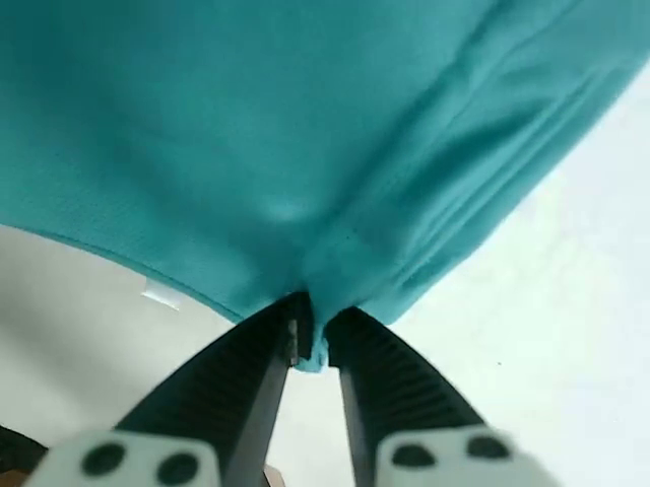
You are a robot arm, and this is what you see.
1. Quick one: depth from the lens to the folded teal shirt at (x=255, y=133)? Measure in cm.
13.1
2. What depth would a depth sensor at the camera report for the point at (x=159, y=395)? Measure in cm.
8.9
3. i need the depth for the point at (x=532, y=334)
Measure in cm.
15.7
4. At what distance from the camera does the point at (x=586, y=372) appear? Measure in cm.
16.5
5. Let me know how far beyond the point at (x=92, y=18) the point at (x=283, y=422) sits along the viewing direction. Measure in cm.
9.0
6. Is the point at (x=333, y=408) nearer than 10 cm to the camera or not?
No.
